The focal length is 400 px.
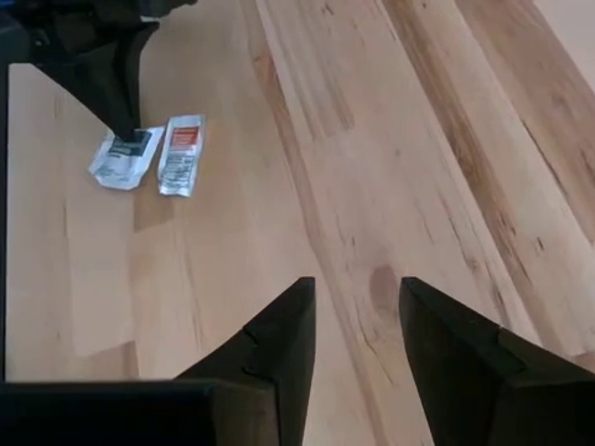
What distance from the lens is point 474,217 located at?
22.2cm

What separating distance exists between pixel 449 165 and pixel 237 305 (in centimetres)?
15.2

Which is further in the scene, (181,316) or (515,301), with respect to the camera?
(181,316)

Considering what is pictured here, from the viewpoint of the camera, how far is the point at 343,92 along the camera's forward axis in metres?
0.271

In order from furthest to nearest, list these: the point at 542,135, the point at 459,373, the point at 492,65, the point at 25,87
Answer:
the point at 25,87 → the point at 492,65 → the point at 542,135 → the point at 459,373

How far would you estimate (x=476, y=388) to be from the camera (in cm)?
6.2

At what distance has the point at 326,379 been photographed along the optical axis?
0.710 feet

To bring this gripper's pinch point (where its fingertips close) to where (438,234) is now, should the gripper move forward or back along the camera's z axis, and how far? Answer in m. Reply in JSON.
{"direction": "forward", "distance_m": 0.116}

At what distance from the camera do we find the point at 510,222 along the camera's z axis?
0.215m

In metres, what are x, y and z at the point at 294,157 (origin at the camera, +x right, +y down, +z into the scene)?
(-0.002, -0.043, 0.265)

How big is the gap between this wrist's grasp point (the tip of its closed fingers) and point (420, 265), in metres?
0.125

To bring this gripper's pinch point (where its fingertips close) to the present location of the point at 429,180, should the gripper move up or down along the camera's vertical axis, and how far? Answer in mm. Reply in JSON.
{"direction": "up", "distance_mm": 44}

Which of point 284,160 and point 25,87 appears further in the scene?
point 25,87

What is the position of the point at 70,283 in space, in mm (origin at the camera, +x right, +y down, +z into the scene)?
(-153, 41, 281)

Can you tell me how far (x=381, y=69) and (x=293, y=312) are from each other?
0.230m

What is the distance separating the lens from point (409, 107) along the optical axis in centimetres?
25.4

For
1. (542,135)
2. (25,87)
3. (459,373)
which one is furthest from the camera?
(25,87)

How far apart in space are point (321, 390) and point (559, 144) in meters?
0.193

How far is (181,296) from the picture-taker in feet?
0.838

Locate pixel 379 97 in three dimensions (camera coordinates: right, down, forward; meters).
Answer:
(0.054, -0.083, 0.262)

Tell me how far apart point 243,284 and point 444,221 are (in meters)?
0.124

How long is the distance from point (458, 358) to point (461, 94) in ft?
0.723

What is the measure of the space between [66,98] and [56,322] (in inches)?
7.19

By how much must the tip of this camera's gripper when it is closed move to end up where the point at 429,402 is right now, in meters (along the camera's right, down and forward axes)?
(0.010, 0.019, -0.026)

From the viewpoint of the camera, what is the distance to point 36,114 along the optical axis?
0.343m

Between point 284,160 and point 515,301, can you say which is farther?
point 284,160

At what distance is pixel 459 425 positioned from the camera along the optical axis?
6.9 cm
